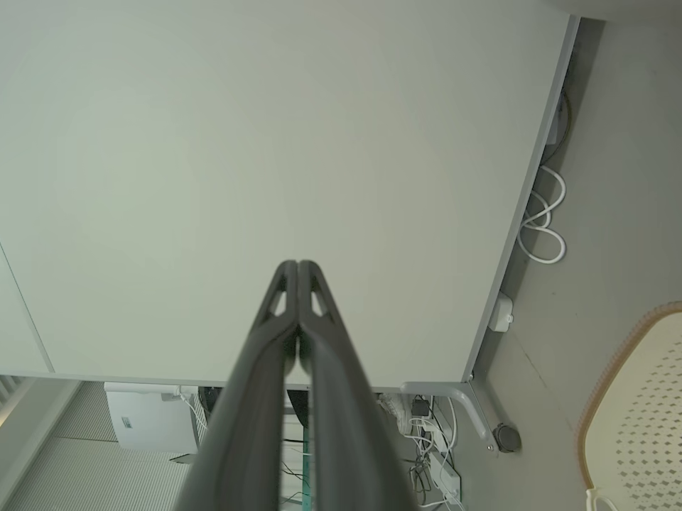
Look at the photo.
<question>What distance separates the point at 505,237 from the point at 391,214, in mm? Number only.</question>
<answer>261</answer>
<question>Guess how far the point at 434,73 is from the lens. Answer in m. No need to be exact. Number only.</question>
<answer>0.62</answer>
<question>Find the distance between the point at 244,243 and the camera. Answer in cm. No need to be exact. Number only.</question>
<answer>75</answer>
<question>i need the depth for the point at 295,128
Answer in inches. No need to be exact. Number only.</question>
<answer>25</answer>
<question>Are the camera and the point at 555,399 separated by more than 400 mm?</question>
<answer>Yep.</answer>
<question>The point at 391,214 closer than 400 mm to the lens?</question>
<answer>Nope.</answer>
